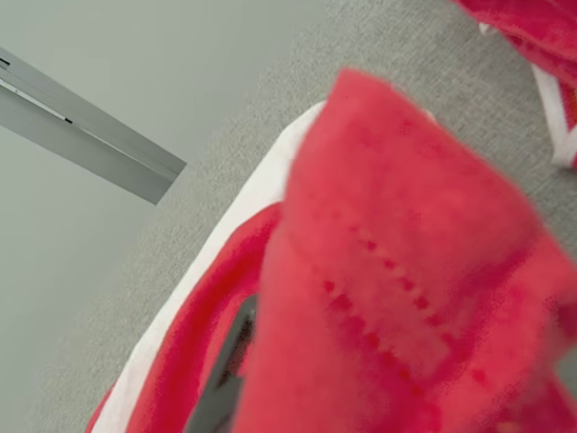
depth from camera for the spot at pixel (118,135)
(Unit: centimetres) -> 61.9
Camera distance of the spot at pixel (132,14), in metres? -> 0.553
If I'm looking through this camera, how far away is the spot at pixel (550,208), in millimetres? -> 131
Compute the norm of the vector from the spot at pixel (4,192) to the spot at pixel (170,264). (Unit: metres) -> 0.449
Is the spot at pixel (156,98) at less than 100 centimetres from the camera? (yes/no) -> yes
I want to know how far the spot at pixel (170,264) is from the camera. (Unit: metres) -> 0.275
